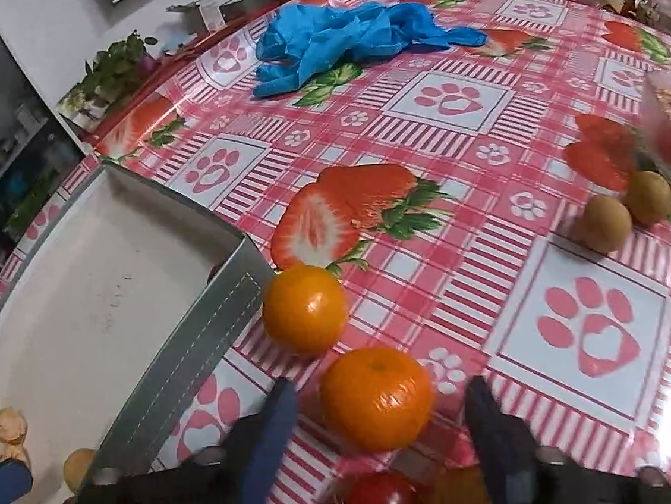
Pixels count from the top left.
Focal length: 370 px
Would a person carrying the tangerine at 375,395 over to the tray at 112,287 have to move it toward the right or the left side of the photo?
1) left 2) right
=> 1) left
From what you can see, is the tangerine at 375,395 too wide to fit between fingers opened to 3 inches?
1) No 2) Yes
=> 1) No
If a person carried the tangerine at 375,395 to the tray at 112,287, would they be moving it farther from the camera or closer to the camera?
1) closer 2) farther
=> 2) farther
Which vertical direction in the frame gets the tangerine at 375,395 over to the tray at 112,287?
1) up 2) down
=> 1) up
